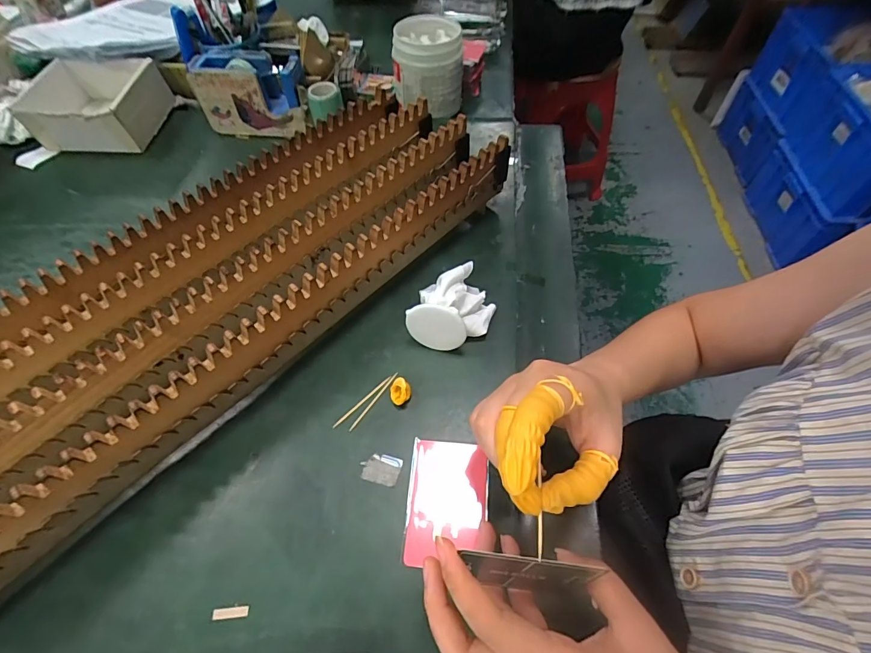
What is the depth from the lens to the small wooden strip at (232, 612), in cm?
26.5
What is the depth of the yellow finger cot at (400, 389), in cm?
34.1
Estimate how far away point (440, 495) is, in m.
0.297
